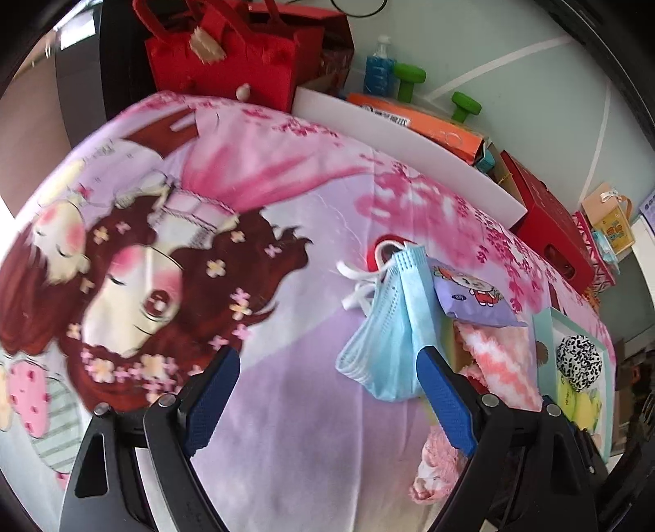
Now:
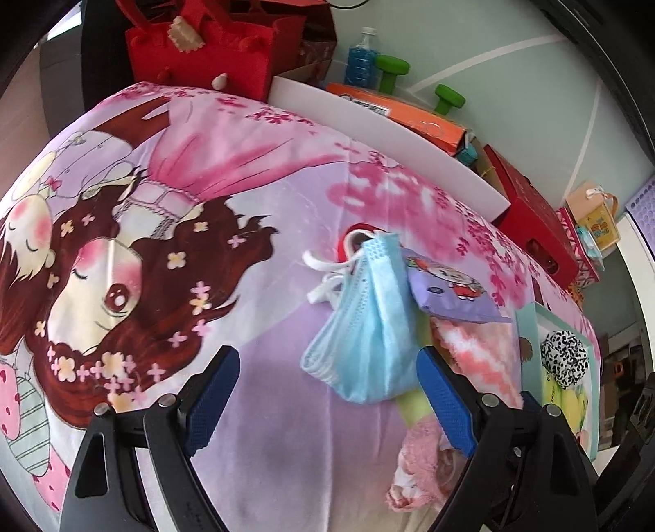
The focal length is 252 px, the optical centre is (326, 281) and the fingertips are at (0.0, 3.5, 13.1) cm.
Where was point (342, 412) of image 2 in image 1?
[373, 410]
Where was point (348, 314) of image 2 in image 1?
[380, 319]
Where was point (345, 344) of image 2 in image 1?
[377, 347]
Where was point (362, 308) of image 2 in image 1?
[392, 314]
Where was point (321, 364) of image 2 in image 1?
[356, 365]
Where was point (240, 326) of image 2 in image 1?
[279, 331]
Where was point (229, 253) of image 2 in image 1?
[267, 262]
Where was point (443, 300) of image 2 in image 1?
[466, 306]
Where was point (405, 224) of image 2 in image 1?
[428, 233]
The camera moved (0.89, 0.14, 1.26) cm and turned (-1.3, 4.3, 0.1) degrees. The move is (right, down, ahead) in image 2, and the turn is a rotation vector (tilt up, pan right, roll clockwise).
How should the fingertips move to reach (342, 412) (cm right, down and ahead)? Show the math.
Match in image 1: (373, 410)
Lens distortion: too large to triangulate
Depth by eye ≈ 13.2 cm
Right of the camera ≈ 0.9 cm
Down from the camera ≈ 7.6 cm
Offset = (right, down, depth) - fingertips = (0.9, 7.6, 13.2) - (0.0, 3.5, 13.1) = (0.9, 4.1, 0.1) cm
Between the fingers? no
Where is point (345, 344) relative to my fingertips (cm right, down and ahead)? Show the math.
Match in image 1: (377, 347)
Lens distortion: too large to triangulate
Depth by eye ≈ 12.5 cm
Right of the camera = (x - centre x) · depth / focal length = (345 - 326) · 12.5 / 252 = 0.9 cm
Down from the camera = (y - centre y) · depth / focal length = (344 - 281) · 12.5 / 252 = 3.1 cm
Offset = (right, down, depth) - fingertips = (0.9, 3.1, 12.5) - (0.0, 3.5, 13.1) = (0.9, -0.4, -0.6) cm
Between the fingers? yes
